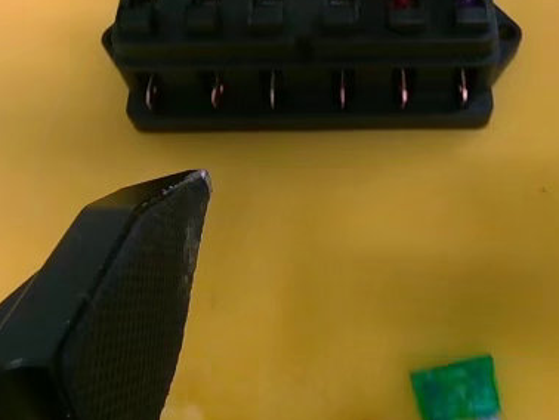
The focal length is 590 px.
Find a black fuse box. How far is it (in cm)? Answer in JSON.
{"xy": [262, 30], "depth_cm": 13.2}
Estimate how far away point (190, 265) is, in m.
0.093
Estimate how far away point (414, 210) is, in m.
0.144
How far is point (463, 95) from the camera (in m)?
0.144
